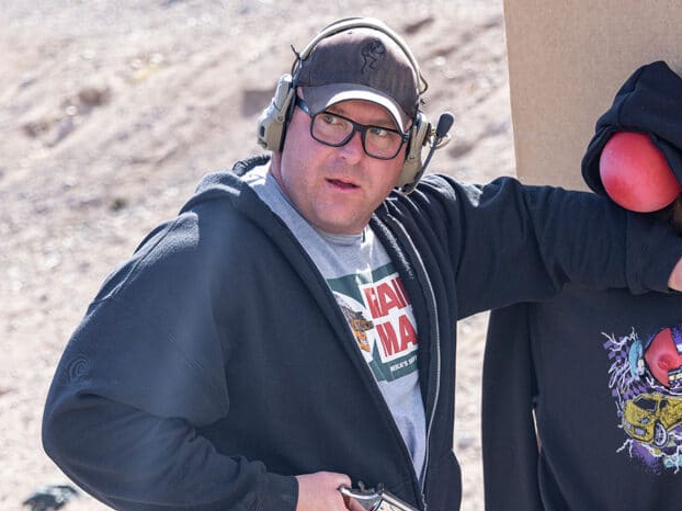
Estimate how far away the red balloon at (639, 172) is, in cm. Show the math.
Opposite edges: (599, 178), (676, 178)
Physical span ≈ 15.5 cm
Span in the image = 676 − 599 = 77 px
Focal length ≈ 1260 px
Depth = focal length × physical span / span in the image = 1260 × 15.5 / 77 = 253.6 cm
